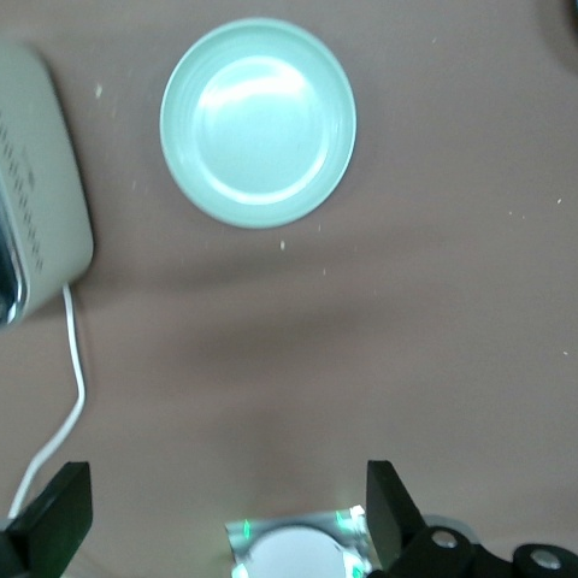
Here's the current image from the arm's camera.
**i'm wondering: would 200mm forward take the fingertips past the pale mint-green plate at x=258, y=111?**
Nope

**Which vertical image direction should the gripper follow to keep its distance from the pale mint-green plate at x=258, y=111?**
Down

